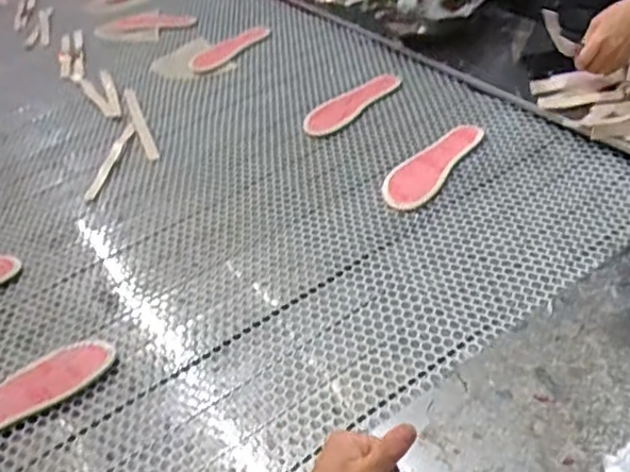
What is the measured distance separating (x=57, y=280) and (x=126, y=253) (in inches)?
3.83

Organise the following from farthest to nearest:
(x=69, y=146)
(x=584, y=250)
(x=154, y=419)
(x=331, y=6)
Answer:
1. (x=331, y=6)
2. (x=69, y=146)
3. (x=584, y=250)
4. (x=154, y=419)

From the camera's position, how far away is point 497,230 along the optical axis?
0.863m

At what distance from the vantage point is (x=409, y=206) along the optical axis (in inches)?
36.25

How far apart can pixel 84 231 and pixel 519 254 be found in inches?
25.51

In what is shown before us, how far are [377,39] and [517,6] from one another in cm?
34.3

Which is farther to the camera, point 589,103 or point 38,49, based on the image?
point 38,49

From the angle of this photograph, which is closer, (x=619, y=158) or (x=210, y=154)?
(x=619, y=158)

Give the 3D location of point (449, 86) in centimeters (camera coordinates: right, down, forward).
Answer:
(24.0, -26.6, 113.4)

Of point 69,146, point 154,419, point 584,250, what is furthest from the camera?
point 69,146

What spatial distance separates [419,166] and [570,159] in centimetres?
22.4

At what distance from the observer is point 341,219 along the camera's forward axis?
933mm

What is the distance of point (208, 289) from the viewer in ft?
2.842

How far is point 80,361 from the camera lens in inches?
31.48

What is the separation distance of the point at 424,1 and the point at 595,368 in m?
0.839

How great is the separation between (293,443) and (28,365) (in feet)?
1.179

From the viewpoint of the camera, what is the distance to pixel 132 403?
755mm

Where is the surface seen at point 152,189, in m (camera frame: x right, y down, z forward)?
(-0.260, -0.074, 1.048)

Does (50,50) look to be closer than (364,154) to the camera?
No

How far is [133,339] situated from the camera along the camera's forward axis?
2.700 feet

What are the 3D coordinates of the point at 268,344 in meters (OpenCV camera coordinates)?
(-0.056, 0.133, 0.786)

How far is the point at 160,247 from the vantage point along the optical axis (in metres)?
0.949

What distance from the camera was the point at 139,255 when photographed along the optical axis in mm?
946
